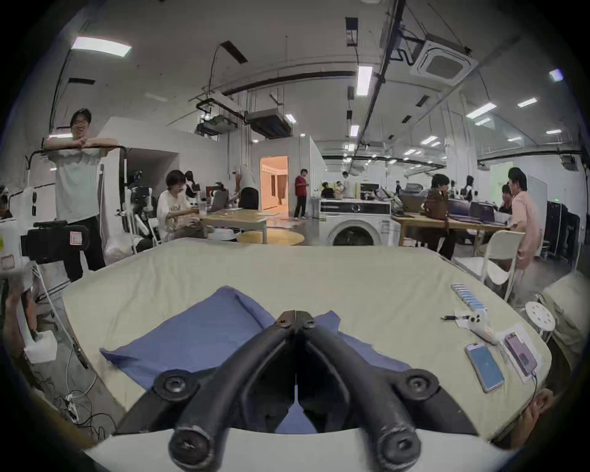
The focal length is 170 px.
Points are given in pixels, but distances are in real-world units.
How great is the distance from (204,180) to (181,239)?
4.601m

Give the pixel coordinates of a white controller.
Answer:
(478, 323)

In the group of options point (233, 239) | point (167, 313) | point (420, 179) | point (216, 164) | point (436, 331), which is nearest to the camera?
point (436, 331)

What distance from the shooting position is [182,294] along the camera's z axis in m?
0.523

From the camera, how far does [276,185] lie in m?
6.621

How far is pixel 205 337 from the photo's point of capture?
0.340m

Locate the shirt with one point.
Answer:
[197, 331]

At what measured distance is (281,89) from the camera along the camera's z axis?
202.73 inches

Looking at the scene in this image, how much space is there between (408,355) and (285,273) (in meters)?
0.549

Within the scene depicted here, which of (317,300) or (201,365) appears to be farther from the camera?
(317,300)

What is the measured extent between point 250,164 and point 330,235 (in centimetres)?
591.2

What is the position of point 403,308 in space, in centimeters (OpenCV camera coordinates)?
(33.0, 21.8, 43.8)

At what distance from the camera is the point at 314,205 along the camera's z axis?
6255 millimetres

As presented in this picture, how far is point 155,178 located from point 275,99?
5.459 m

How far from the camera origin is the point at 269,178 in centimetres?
657.1

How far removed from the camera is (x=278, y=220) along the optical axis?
5611 mm

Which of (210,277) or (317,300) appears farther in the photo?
(210,277)

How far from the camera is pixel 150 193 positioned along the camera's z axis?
7.776ft

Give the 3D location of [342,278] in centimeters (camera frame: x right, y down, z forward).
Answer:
(18.8, 16.9, 66.8)
